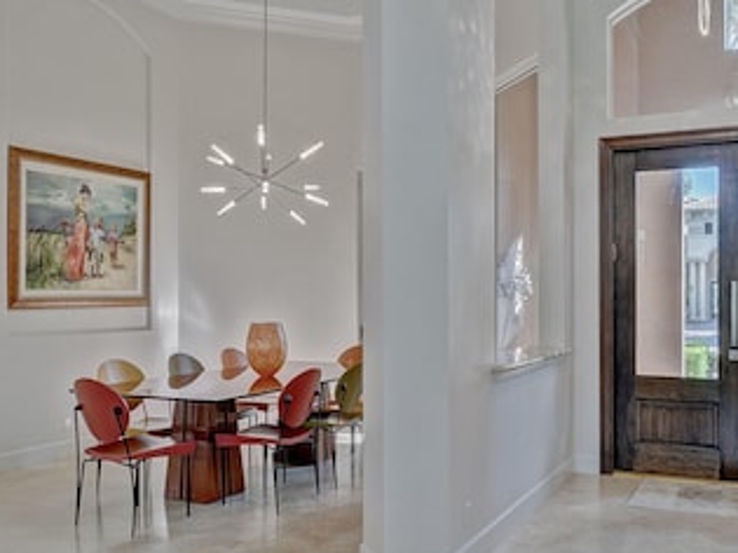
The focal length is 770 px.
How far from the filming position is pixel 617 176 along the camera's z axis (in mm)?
5583

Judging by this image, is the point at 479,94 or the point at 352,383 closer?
the point at 479,94

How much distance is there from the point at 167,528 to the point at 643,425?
333 centimetres

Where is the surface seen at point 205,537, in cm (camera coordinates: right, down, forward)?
(-89, 143, 429)

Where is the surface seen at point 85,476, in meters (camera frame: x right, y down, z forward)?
(-2.04, 1.45, 5.74)

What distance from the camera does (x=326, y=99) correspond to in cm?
783

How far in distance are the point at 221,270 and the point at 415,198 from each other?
4.31 m

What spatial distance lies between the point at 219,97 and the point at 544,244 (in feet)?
12.0

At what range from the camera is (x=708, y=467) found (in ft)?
17.4

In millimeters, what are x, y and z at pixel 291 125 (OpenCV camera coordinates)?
(-744, -1485, 7737)

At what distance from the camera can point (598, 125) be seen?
5.60 m

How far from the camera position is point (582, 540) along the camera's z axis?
13.5 feet

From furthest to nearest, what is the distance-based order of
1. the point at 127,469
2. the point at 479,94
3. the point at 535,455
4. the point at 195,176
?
the point at 195,176
the point at 127,469
the point at 535,455
the point at 479,94

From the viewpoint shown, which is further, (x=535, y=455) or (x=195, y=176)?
(x=195, y=176)

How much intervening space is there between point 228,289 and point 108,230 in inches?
50.3

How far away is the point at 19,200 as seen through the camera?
240 inches

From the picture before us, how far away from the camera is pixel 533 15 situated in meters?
6.65

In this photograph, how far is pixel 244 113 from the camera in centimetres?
760

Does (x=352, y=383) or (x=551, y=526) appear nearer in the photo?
(x=551, y=526)

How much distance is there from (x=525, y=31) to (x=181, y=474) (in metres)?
4.67

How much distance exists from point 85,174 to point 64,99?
0.61m

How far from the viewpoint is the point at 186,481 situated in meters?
4.93

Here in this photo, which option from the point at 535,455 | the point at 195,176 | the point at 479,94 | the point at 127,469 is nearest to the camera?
the point at 479,94
